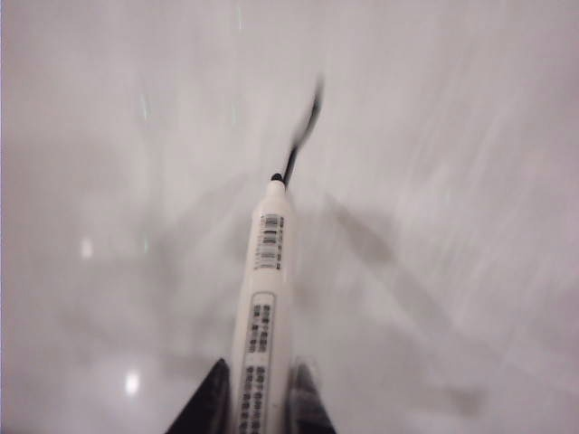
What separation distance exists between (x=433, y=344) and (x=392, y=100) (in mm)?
124

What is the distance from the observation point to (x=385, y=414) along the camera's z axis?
23.6cm

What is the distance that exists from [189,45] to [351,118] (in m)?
0.075

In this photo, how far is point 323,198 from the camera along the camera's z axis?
0.190 m

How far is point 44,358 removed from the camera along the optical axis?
279 mm

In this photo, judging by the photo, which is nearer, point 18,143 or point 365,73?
point 365,73

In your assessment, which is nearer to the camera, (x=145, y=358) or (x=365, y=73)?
(x=365, y=73)

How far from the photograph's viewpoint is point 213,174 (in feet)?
0.644

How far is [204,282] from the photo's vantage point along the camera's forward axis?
0.224 metres

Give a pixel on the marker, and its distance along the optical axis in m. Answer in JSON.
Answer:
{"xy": [264, 308], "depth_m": 0.106}

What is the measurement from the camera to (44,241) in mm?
236

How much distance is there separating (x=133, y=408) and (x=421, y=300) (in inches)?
8.21

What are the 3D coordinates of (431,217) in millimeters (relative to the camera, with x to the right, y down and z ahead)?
(61, 1, 183)

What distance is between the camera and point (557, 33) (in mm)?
146

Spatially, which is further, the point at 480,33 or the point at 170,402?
the point at 170,402

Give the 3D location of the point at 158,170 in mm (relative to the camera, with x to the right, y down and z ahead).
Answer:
(-66, -22, 201)

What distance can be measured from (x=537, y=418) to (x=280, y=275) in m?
0.188

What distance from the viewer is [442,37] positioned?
0.504 ft
